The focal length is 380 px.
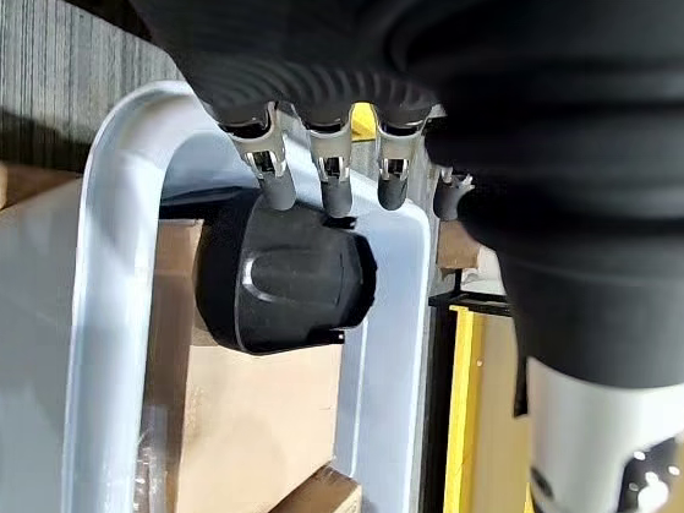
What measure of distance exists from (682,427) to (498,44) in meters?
0.066

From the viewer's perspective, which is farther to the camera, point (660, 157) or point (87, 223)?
point (87, 223)

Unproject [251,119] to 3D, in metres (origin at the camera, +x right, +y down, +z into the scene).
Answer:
(-0.026, -0.039, 0.116)

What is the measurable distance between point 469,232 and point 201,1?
0.060 metres

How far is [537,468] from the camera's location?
0.070 meters

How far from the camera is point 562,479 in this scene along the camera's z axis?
0.064 metres

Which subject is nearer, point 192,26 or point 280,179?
point 192,26

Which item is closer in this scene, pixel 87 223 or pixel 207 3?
pixel 207 3

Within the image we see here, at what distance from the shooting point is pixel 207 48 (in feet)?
0.259

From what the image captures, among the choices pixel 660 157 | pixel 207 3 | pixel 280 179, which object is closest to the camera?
pixel 660 157

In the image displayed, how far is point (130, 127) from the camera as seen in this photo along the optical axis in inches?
7.05

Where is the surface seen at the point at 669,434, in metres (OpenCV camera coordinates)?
(0.052, 0.028, 0.056)

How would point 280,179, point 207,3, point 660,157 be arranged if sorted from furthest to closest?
point 280,179 > point 207,3 > point 660,157

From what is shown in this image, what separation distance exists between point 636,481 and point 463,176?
0.366ft

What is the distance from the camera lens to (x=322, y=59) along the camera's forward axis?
0.075 m

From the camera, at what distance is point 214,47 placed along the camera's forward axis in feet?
0.256

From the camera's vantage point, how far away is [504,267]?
0.214ft

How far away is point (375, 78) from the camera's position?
78mm

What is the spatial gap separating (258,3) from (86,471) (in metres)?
0.198

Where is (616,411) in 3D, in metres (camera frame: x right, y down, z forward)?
(0.043, 0.024, 0.057)

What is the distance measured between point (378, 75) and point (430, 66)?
17 mm

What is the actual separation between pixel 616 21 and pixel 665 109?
0.038 feet

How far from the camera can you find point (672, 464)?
5.8 centimetres
